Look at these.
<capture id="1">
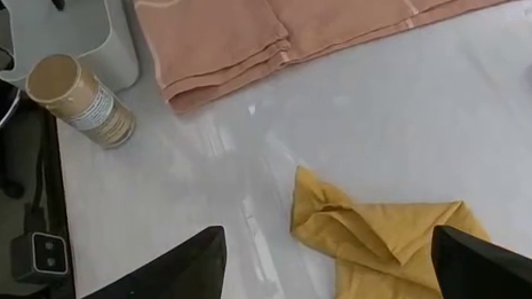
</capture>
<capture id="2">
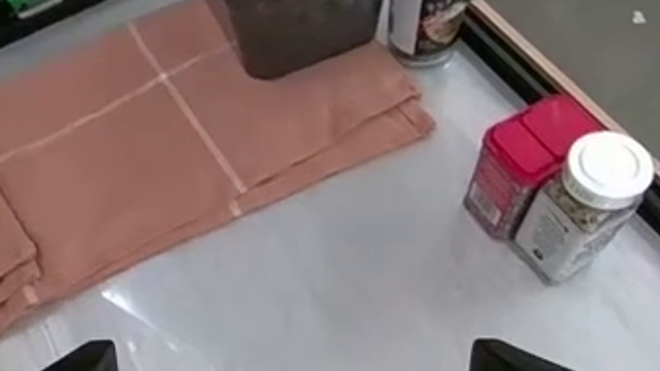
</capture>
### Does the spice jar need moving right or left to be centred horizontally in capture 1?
right

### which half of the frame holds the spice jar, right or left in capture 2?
right

